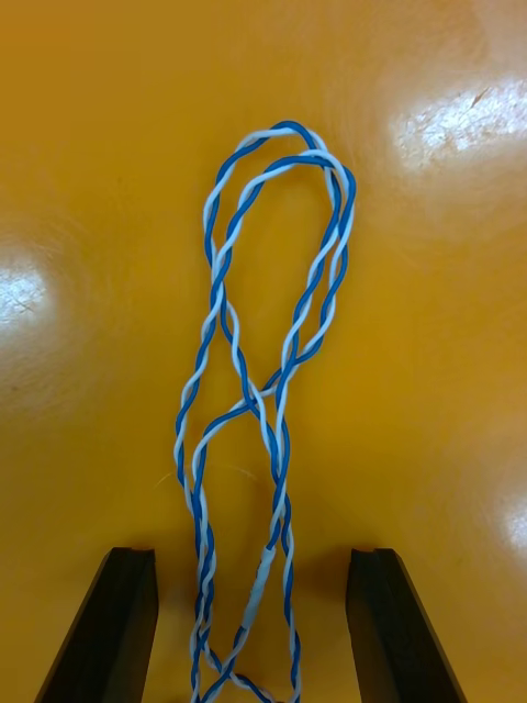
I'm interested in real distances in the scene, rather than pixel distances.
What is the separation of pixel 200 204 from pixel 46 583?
0.316 feet

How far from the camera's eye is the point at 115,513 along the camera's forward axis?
3.93 inches

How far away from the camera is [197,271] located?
8.8 cm

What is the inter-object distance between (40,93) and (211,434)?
0.07 m

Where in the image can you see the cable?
(275, 471)

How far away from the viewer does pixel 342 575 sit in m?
0.10

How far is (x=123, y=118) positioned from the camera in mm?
82

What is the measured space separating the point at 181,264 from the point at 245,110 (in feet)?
0.10

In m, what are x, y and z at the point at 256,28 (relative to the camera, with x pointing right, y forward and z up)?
(0.000, 0.079, 0.059)

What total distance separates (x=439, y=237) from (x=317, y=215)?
0.03m

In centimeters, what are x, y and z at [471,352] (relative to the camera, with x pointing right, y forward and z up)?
(4.6, 9.1, 0.0)

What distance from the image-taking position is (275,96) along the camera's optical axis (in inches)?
3.18

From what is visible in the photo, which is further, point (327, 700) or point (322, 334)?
point (327, 700)

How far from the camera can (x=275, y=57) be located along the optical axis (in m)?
0.08

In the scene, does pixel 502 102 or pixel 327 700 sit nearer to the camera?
pixel 502 102

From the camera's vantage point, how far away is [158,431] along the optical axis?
0.10m

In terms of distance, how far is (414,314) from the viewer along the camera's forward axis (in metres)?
0.09
